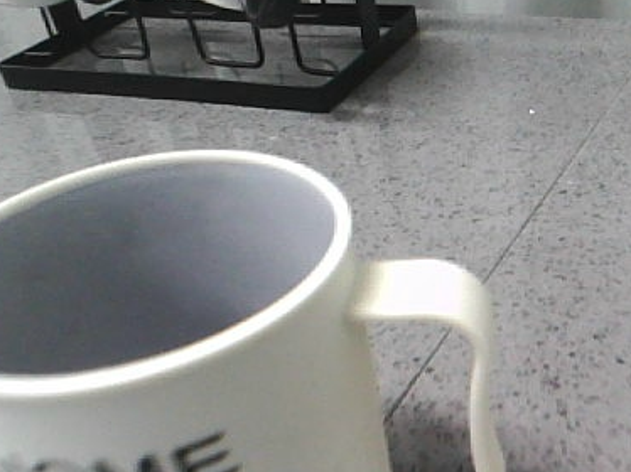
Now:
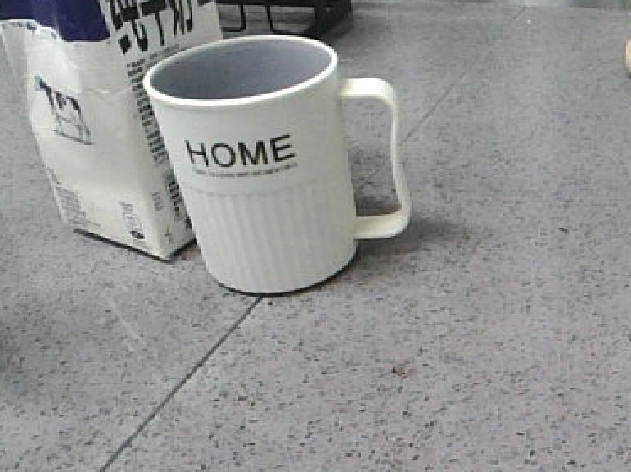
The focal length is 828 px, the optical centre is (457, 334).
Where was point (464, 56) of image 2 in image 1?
[583, 109]
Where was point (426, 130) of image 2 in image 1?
[526, 253]
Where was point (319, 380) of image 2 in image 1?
out of view
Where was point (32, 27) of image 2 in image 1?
out of view
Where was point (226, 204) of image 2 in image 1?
out of view
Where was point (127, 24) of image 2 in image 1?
out of view
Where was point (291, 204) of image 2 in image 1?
out of view
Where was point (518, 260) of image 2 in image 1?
out of view
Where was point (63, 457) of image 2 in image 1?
out of view
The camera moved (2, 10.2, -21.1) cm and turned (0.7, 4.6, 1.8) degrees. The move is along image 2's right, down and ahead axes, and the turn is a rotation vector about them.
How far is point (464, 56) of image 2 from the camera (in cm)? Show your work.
Match in image 1: (583, 109)
Lens distortion: small
Without the rotation = (583, 109) rotated by (-0.7, -4.6, -1.8) degrees = (509, 119)
Shift in y = 119 - 56 = 63 px
Pixels from centre = 119 - 334 = -215 px
Depth = (focal length * move down - pixels from centre * move ahead) / shift = (828 * 10.2 - (-215) * (-21.1)) / 63 = (8445.6 - 4536.5) / 63 = 3909.1 / 63 = 62.0 cm
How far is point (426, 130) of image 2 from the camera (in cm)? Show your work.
Match in image 1: (526, 253)
Lens distortion: small
Without the rotation = (526, 253) rotated by (-0.7, -4.6, -1.8) degrees = (457, 262)
Shift in y = 262 - 130 = 132 px
Pixels from centre = 262 - 334 = -72 px
Depth = (focal length * move down - pixels from centre * move ahead) / shift = (828 * 10.2 - (-72) * (-21.1)) / 132 = (8445.6 - 1519.2) / 132 = 6926.4 / 132 = 52.5 cm
